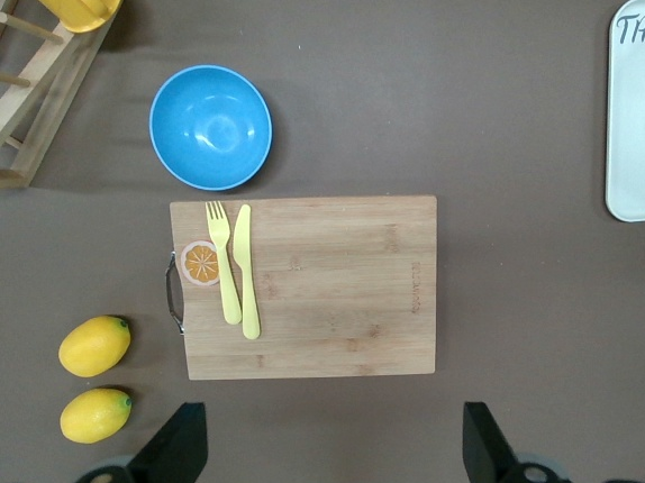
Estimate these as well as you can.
Aim at the yellow knife image vertical direction ... up
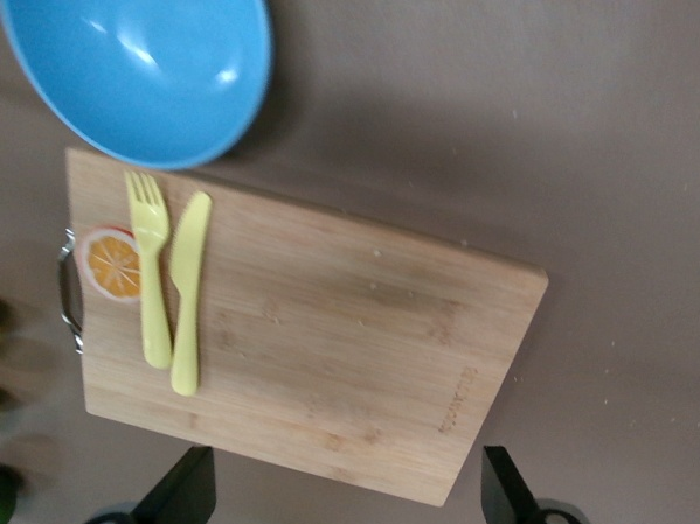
Aim at the orange image vertical direction ... up
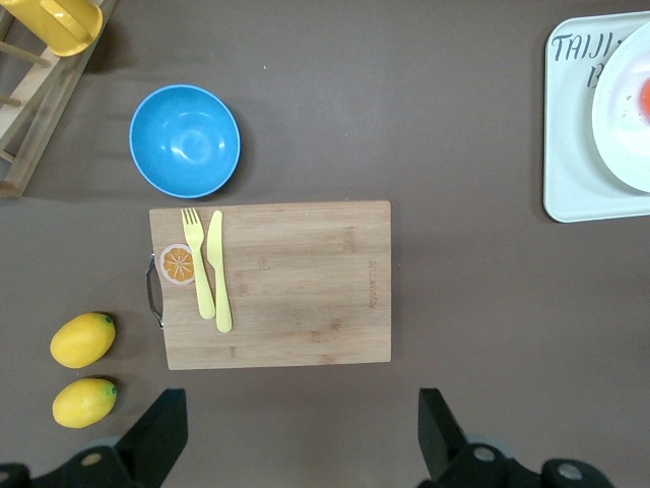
Aim at the yellow knife seen at (x=215, y=243) image vertical direction ... up
